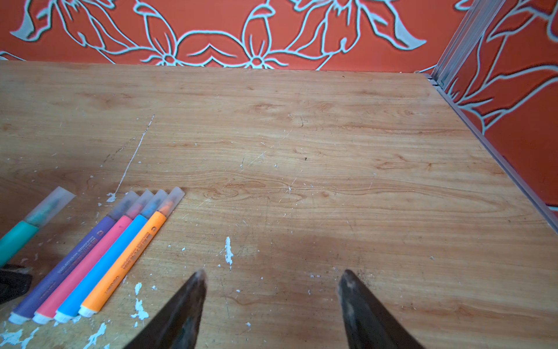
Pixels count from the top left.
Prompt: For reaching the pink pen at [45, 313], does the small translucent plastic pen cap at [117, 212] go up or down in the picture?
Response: down

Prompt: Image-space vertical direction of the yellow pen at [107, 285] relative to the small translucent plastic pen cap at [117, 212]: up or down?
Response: down

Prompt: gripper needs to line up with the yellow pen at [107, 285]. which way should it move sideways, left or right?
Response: left

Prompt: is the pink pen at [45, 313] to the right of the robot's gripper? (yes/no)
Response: No

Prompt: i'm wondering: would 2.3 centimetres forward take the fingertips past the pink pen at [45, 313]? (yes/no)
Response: No

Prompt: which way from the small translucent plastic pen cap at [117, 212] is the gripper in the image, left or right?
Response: right

